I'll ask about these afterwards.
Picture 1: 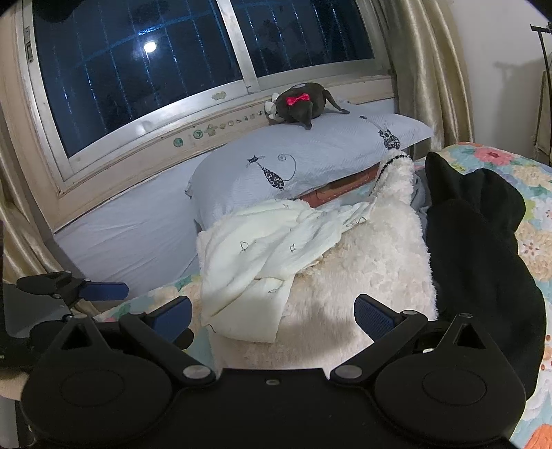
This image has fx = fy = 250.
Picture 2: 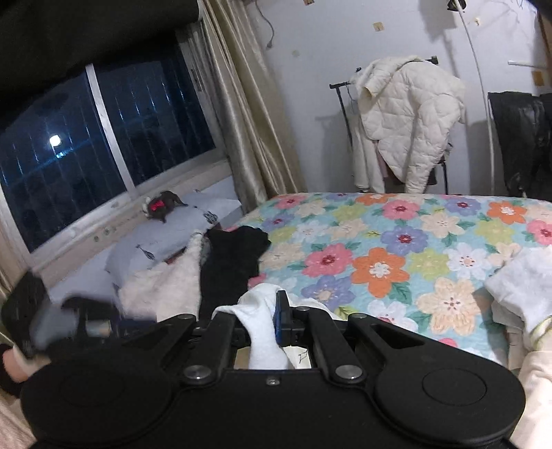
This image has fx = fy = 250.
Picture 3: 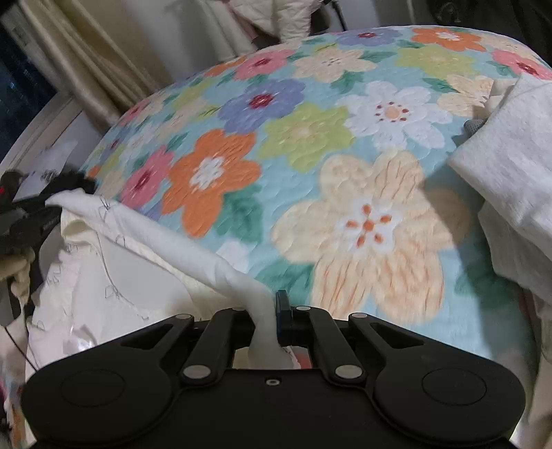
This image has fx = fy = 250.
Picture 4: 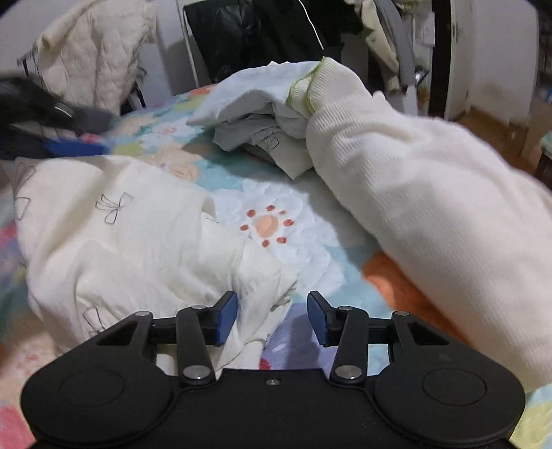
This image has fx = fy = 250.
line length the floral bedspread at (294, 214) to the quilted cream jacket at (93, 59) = 1133 millimetres
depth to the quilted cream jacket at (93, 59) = 671 millimetres
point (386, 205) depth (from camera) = 183 millimetres
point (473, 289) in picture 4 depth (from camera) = 124 millimetres
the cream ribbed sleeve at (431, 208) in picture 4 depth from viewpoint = 153 millimetres
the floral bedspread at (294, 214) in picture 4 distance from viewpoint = 249 millimetres
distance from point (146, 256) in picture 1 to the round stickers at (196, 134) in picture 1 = 498 millimetres
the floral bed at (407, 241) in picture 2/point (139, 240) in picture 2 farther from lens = Point (139, 240) in picture 2
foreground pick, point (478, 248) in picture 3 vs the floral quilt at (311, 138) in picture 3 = Point (478, 248) in picture 3
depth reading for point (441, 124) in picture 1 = 876 millimetres
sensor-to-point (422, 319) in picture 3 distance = 140 millimetres
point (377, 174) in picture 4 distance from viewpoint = 192 millimetres
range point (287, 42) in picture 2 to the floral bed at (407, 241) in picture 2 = 1657 millimetres
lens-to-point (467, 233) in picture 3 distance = 152 millimetres
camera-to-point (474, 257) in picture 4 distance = 124 millimetres
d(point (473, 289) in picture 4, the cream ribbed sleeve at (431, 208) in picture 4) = 64 millimetres
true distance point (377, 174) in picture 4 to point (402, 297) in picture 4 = 100 millimetres
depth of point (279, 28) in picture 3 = 639 millimetres
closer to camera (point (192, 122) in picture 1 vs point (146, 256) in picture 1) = Point (192, 122) in picture 1
